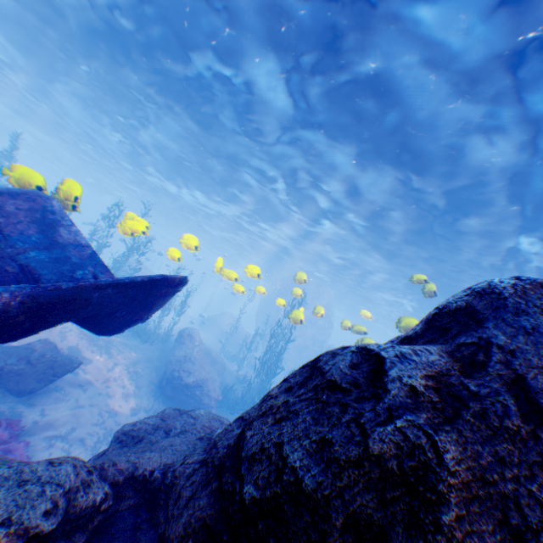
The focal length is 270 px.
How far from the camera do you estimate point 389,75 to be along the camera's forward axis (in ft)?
27.9

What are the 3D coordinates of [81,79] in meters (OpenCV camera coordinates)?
(-11.69, -11.84, 16.73)

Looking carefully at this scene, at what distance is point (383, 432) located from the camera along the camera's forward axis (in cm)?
114

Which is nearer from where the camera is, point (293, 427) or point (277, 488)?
point (277, 488)

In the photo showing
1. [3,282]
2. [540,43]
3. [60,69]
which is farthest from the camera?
[60,69]

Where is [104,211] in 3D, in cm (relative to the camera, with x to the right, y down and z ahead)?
(-4337, -1556, 7062)

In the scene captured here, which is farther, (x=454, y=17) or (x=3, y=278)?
(x=454, y=17)

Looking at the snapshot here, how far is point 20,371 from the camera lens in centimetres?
843

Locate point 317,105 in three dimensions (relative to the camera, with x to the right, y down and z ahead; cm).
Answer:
(183, -658, 1077)

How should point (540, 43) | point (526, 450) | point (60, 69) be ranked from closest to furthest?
point (526, 450) < point (540, 43) < point (60, 69)

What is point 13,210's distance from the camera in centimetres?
432

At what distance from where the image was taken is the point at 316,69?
9.41 metres

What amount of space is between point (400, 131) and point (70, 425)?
15.5m

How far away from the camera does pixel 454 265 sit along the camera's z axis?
17.4 m

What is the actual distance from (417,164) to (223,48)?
8.86m

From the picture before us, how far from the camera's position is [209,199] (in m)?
26.5

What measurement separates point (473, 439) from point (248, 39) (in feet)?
40.3

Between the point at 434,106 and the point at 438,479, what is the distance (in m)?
10.9

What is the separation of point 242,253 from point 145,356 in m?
28.3

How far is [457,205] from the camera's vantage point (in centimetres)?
1240

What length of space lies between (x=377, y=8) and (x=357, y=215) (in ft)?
35.1

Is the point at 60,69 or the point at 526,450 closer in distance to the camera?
the point at 526,450

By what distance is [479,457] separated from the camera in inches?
45.9
